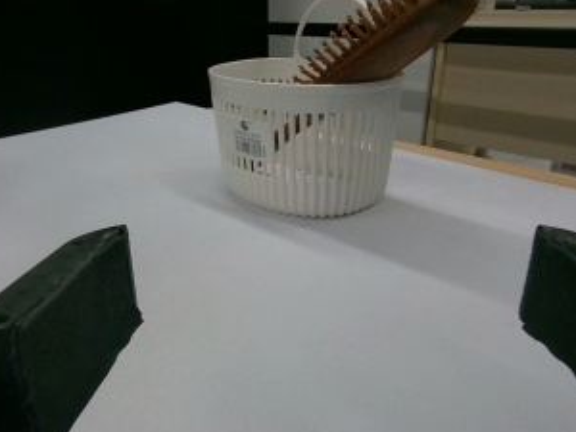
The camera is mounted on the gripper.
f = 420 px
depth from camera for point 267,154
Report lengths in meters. The camera is 0.303 meters from point 267,154.
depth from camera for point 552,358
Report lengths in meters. The camera is 0.190 meters from point 552,358.
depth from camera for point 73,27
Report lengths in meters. The camera is 1.325 meters from point 73,27.
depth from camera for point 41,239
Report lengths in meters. The camera is 0.299 meters from point 41,239.
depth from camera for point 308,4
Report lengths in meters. The camera is 1.594 meters from point 308,4.
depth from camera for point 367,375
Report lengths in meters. The camera is 0.184 meters from point 367,375.
